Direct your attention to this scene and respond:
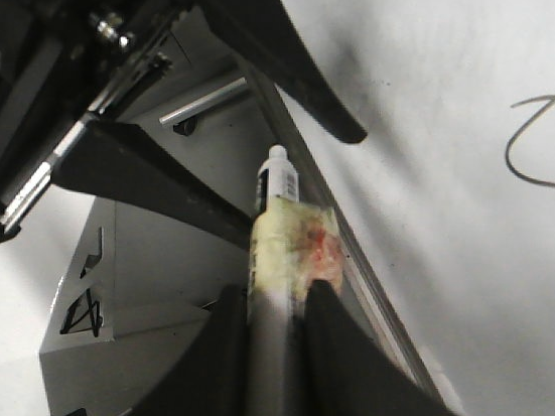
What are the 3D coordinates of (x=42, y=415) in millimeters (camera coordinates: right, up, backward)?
(-242, -214, -522)

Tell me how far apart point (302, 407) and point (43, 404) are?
528mm

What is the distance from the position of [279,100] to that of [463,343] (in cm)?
18.9

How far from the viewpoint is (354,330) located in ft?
0.30

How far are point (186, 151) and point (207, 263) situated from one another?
0.33m

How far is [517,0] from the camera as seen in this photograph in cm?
19.4

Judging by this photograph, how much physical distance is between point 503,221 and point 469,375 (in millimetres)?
76

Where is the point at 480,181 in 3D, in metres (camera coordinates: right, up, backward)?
(0.089, 0.012, -0.216)

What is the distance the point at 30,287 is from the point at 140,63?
43.8 cm

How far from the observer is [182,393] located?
0.07 meters

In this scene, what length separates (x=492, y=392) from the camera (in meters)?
0.23

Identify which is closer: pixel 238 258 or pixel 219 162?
pixel 238 258

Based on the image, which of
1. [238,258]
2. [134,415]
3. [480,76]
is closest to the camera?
[134,415]

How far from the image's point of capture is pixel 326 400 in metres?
0.08

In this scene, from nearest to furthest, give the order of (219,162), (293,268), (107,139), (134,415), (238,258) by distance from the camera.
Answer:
(134,415)
(293,268)
(107,139)
(238,258)
(219,162)

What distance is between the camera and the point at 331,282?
125 millimetres

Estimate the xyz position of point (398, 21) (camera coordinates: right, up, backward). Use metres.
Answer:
(0.060, 0.092, -0.242)

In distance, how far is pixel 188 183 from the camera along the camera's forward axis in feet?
0.56

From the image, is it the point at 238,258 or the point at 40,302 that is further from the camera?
the point at 238,258

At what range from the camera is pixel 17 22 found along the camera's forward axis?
5.26 inches

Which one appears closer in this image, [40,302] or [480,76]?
[480,76]

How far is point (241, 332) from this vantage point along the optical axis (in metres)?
0.09

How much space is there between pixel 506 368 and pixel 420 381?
5.0cm
